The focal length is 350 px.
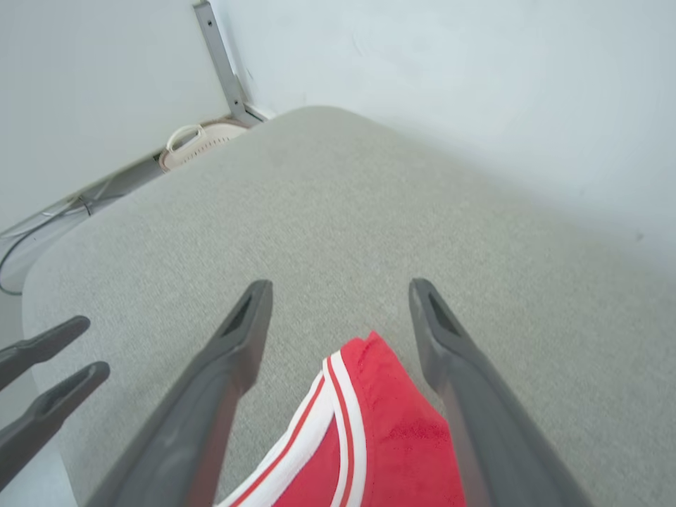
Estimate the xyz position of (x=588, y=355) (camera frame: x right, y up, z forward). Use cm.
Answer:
(18.2, -7.4, 24.2)

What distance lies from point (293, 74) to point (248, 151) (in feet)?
1.45

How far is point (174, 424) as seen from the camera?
0.204 ft

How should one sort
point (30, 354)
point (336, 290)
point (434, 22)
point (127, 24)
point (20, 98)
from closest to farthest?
1. point (30, 354)
2. point (336, 290)
3. point (434, 22)
4. point (20, 98)
5. point (127, 24)

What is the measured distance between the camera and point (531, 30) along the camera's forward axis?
387 millimetres

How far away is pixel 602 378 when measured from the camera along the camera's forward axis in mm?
231

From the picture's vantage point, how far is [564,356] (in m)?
0.24

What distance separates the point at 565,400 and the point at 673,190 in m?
0.32

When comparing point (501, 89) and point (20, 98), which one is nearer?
point (501, 89)

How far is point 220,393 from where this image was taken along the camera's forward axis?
0.233ft

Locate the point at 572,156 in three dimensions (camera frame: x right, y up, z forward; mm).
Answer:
(305, 126, 433)

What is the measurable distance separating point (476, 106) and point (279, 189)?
322 mm

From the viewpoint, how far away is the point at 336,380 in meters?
0.22

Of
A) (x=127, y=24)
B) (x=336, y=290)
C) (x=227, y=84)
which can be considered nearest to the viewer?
(x=336, y=290)

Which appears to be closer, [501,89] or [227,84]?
[501,89]

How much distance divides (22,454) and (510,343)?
0.28 meters

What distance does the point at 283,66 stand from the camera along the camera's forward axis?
2.707ft

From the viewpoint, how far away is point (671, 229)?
38.8cm

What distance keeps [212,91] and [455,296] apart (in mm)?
884

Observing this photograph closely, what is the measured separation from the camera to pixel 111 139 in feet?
2.61

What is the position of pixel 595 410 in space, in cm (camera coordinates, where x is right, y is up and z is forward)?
(16.9, -10.4, 21.8)

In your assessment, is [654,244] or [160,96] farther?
[160,96]

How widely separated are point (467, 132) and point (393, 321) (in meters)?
0.39
